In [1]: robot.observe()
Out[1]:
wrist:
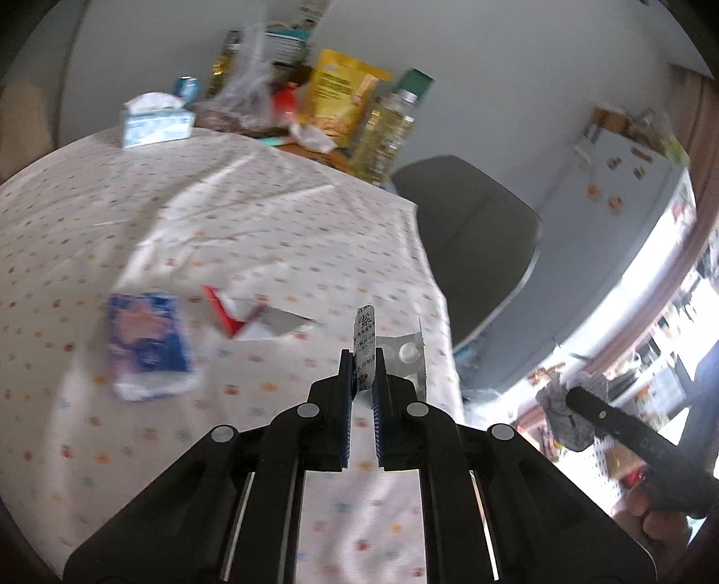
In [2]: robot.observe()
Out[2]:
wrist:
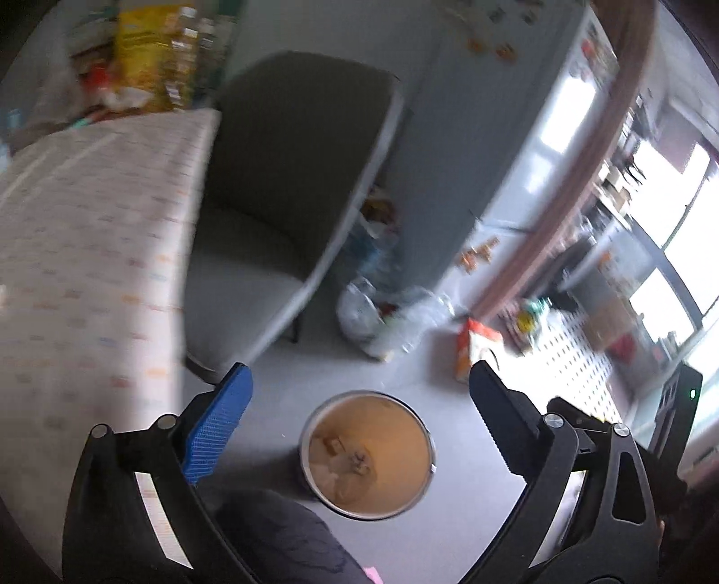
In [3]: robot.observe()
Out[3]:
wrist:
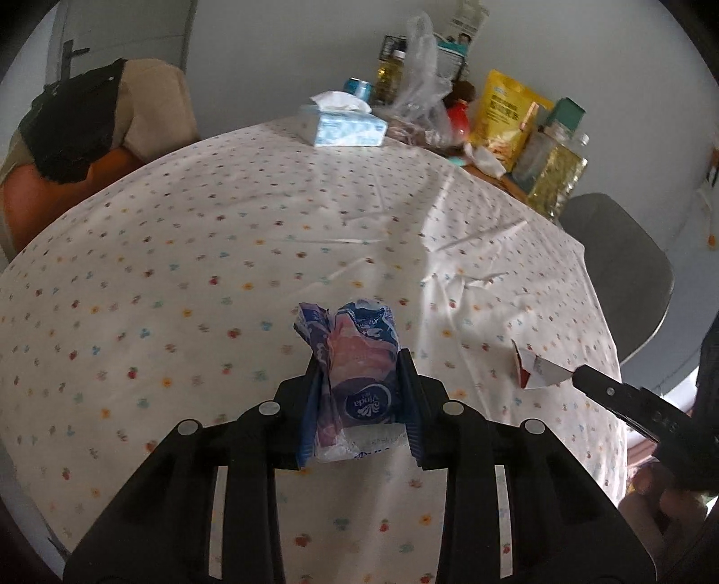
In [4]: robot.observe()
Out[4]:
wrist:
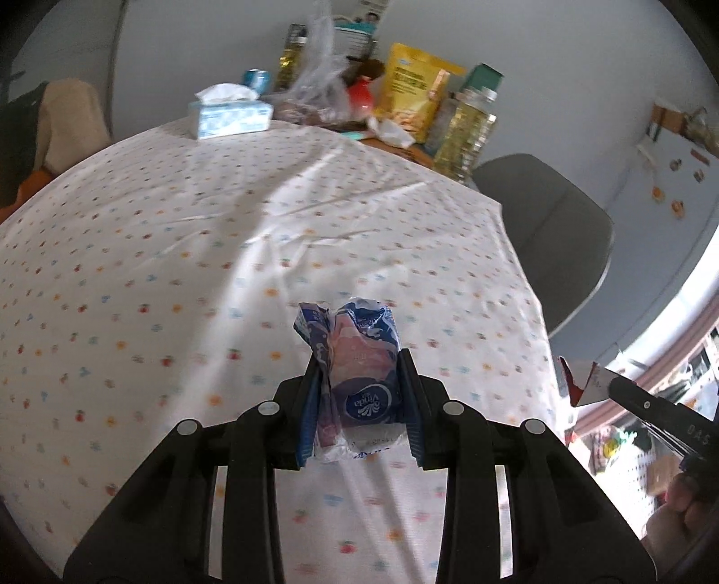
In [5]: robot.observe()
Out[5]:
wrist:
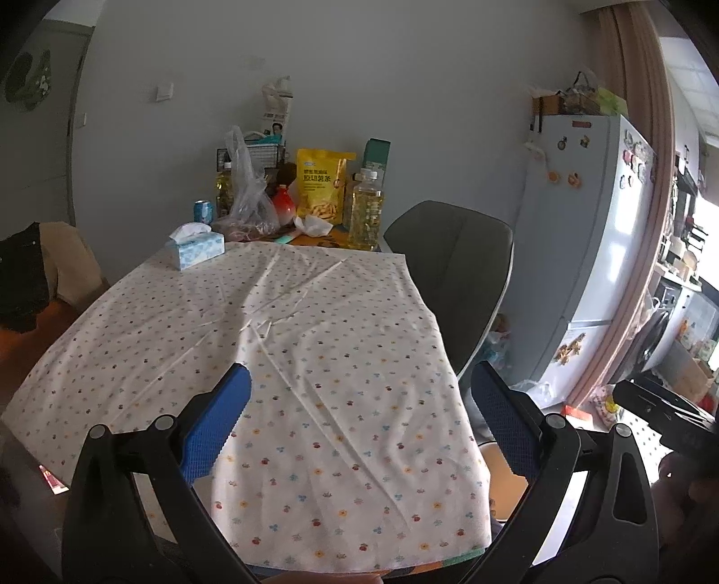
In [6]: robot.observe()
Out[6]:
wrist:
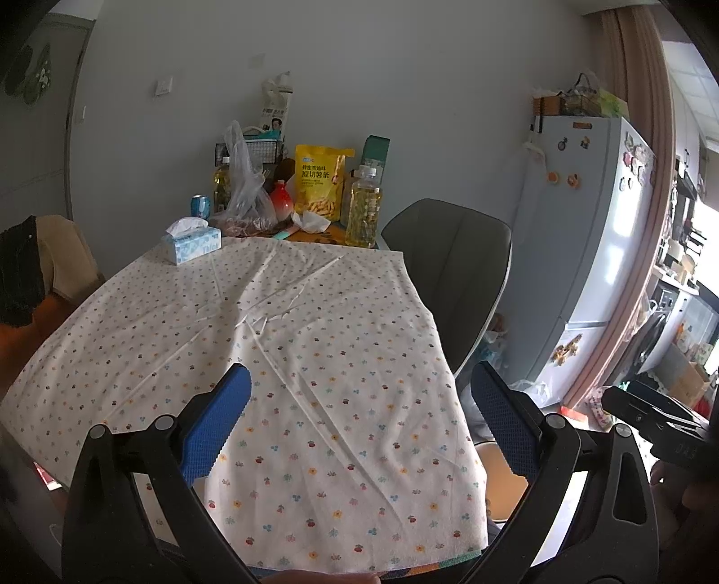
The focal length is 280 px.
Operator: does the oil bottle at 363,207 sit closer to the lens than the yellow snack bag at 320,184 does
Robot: yes
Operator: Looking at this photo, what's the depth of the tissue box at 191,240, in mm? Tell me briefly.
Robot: Roughly 557 mm from the viewpoint.
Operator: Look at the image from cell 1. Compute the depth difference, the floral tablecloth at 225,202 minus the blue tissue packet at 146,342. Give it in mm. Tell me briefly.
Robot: It's 173 mm farther away.
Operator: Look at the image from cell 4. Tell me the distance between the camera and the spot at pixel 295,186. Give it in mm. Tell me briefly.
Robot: 299 mm, roughly.
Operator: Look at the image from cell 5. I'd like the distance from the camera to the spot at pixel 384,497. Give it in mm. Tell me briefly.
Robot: It's 204 mm away.
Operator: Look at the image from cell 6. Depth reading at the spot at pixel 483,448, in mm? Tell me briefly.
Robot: I'd estimate 589 mm.
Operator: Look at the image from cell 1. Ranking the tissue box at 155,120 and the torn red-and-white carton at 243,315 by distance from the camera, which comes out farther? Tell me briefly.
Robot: My answer is the tissue box.
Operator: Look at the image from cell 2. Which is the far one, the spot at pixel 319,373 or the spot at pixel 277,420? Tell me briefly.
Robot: That would be the spot at pixel 319,373.
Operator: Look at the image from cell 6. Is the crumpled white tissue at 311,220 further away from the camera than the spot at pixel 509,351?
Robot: no
